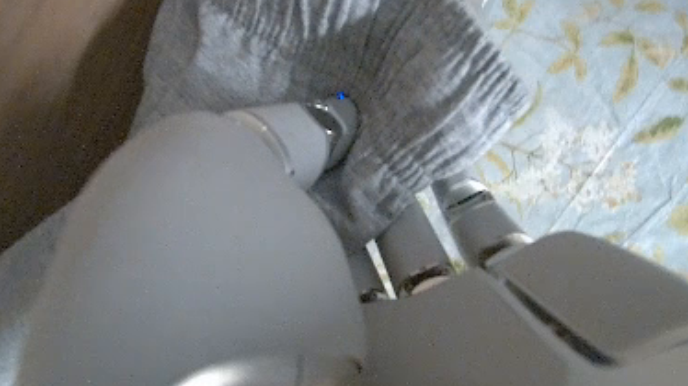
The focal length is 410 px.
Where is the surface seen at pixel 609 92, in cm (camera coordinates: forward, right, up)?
(49.1, 30.2, 10.5)

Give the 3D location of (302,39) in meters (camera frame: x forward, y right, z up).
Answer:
(0.134, -0.014, 0.045)

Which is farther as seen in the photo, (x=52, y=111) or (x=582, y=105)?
(x=582, y=105)

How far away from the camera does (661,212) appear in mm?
468

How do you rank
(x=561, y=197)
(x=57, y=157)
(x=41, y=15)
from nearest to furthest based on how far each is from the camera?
(x=41, y=15) → (x=57, y=157) → (x=561, y=197)

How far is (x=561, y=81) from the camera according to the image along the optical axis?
503 mm

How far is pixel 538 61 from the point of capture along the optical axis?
51.2 cm

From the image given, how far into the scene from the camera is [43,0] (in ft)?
0.396

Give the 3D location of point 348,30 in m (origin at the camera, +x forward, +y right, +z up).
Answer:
(0.131, 0.001, 0.047)

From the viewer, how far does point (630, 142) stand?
18.96 inches

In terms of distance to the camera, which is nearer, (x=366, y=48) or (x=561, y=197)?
(x=366, y=48)

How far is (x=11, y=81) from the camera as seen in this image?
0.124 m

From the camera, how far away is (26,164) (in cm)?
14.3

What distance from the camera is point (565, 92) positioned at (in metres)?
0.501

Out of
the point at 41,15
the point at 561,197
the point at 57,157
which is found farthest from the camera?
the point at 561,197

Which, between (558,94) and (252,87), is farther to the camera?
(558,94)

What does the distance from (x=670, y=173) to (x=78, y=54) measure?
0.558 m

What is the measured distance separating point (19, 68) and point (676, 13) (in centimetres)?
61.0

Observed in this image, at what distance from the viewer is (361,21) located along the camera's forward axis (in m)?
0.130

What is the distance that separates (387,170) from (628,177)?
468 millimetres

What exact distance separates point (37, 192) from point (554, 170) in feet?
1.637

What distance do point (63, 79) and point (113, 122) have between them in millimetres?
29

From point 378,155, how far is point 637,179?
0.473m
